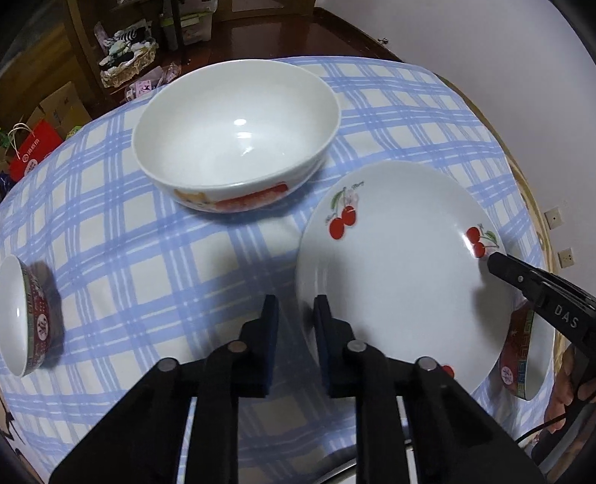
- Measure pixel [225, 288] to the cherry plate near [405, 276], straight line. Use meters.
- 0.127 m
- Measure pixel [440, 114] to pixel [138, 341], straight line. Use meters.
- 0.389 m
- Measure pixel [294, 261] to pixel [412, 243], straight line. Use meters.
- 0.094 m
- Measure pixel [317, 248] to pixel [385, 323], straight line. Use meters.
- 0.072 m
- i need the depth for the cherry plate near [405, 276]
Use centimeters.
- Somewhere near 15.9 cm.
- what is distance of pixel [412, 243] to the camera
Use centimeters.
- It's 16.7 cm away.
